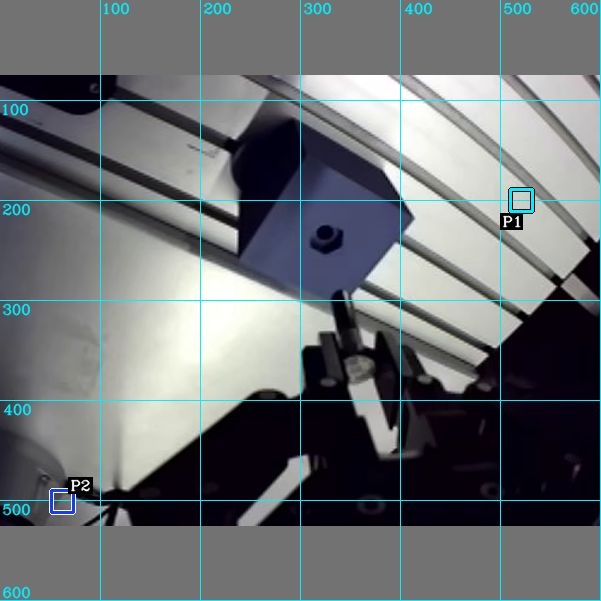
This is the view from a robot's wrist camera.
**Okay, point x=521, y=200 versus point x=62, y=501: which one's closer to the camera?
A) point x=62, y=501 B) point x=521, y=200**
B

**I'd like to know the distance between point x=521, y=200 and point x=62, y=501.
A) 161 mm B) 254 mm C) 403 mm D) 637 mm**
D

